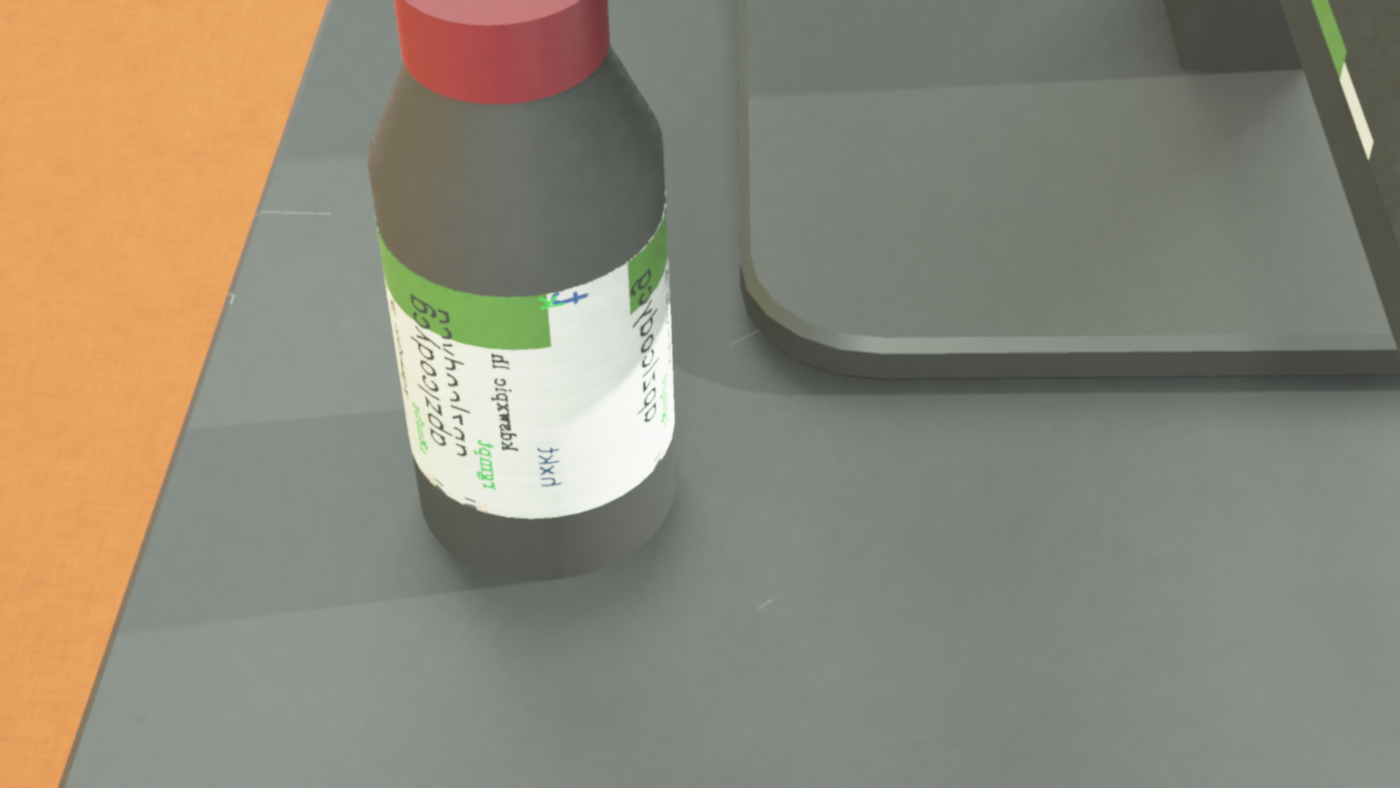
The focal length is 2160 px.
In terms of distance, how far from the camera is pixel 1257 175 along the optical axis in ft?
1.362

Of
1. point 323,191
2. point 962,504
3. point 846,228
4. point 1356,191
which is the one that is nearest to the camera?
point 1356,191

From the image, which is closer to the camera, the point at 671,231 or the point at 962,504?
the point at 962,504

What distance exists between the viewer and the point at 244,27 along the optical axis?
1.784m

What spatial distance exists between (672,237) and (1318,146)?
5.01 inches

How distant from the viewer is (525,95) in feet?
0.980

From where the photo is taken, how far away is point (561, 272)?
0.312 metres

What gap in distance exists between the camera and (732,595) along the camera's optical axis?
1.160 ft

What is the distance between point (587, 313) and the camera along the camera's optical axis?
0.320 meters

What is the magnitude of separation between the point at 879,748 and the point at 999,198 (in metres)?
0.126

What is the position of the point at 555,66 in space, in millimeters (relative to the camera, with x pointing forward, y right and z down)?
(298, -20, -45)

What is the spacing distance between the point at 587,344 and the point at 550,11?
0.054 m

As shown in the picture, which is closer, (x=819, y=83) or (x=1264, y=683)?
(x=1264, y=683)

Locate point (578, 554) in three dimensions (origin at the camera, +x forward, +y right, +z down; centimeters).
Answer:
(35.4, -2.0, 2.6)

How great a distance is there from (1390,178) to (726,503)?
13.7 centimetres

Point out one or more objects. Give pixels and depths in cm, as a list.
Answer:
- bottle (527, 284): 31.3 cm

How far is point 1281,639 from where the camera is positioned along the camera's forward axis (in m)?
0.345

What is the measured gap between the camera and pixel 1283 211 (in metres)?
0.407
